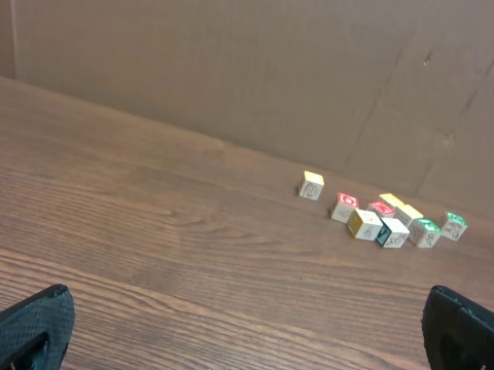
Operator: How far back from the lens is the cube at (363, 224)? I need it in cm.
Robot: 44.2cm
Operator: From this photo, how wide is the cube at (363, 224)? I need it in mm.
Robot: 43mm
